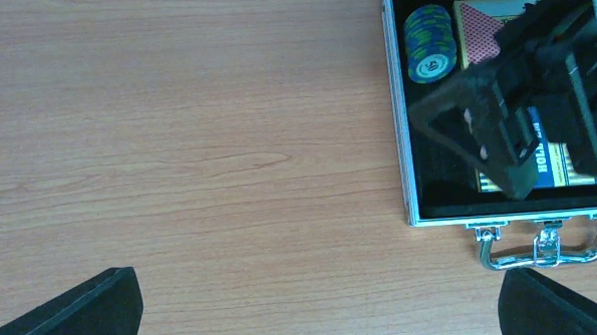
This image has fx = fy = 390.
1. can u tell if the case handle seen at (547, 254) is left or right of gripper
right
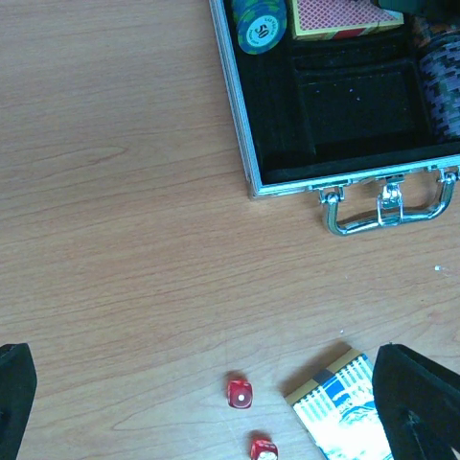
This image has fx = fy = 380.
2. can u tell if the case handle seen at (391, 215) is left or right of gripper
right
